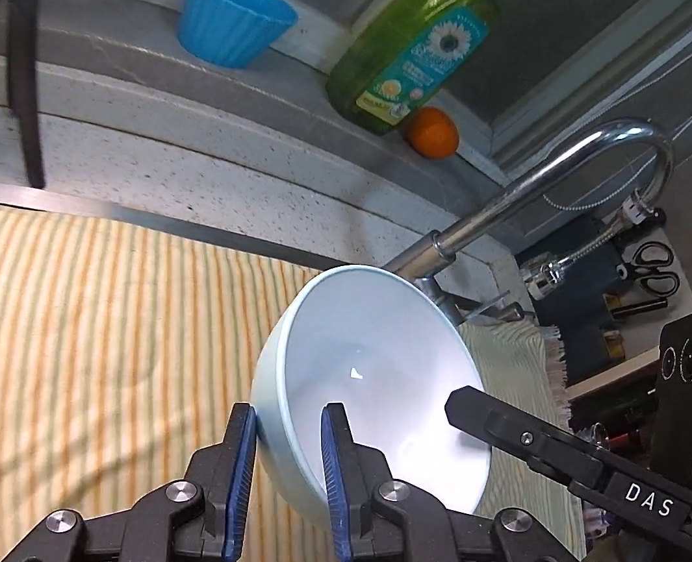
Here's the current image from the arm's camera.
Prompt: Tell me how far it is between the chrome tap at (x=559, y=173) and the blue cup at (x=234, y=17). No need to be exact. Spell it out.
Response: twenty-eight centimetres

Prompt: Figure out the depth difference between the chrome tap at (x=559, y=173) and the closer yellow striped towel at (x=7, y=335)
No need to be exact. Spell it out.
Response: twelve centimetres

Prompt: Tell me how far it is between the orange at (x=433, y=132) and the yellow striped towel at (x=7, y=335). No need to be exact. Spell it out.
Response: forty-six centimetres

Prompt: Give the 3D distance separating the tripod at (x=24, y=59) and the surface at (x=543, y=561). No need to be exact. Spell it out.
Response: thirty-one centimetres

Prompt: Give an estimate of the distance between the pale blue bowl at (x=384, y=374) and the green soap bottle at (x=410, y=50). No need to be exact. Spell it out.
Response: thirty-one centimetres

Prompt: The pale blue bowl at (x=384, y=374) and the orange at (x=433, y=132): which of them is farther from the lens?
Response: the orange

